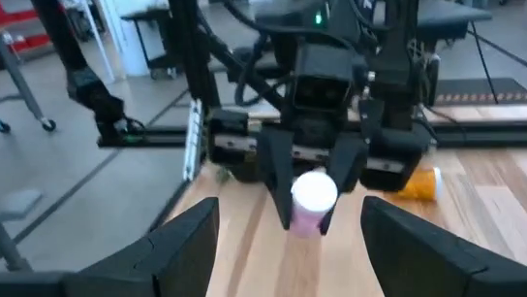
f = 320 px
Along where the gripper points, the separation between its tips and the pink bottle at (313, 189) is 8 cm.
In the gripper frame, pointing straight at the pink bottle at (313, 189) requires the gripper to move down.
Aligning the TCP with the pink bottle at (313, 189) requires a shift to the right.
